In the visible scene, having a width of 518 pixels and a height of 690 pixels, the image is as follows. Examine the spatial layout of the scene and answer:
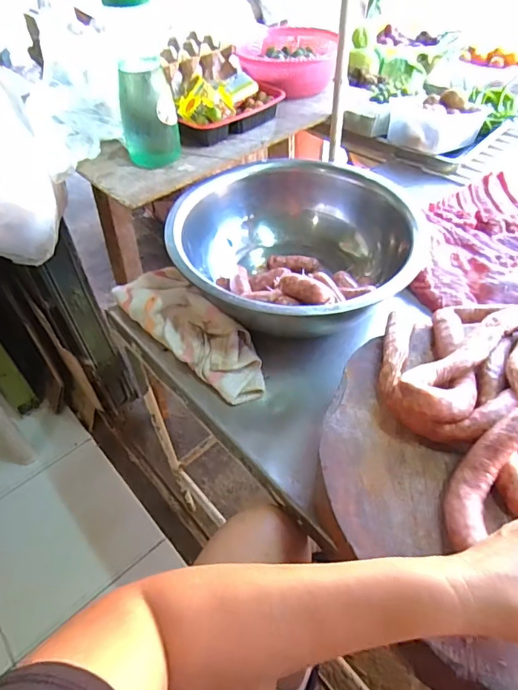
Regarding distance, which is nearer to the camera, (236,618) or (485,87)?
(236,618)

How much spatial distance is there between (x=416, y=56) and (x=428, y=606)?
1.358 meters

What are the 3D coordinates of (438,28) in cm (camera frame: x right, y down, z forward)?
(53.0, -93.3, 137.2)

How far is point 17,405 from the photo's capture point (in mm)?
1333

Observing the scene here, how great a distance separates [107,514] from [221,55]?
3.615ft

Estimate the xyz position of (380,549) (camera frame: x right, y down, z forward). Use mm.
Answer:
(104, 175, 399)

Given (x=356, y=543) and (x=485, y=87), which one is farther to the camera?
(x=485, y=87)

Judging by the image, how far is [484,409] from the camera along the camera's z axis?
453 mm

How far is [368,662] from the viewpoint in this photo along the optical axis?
1.035m

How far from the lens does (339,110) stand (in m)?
0.883

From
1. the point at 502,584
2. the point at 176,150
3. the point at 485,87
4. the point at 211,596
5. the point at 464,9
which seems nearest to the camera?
the point at 502,584

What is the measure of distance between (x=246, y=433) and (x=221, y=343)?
131 mm

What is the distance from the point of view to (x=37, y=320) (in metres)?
1.122

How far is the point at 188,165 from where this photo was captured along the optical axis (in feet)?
2.577

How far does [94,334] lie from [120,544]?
54.5 centimetres

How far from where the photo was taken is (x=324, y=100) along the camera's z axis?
0.932m

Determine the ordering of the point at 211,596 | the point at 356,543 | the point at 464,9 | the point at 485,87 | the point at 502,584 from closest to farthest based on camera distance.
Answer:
the point at 502,584 → the point at 211,596 → the point at 356,543 → the point at 485,87 → the point at 464,9

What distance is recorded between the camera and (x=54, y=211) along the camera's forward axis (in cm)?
76.4

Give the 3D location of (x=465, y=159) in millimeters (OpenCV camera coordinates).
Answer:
(452, -405, 1018)

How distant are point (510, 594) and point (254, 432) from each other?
35.6 centimetres

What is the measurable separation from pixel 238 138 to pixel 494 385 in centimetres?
61.5

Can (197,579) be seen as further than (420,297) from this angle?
No

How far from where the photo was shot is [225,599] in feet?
1.021
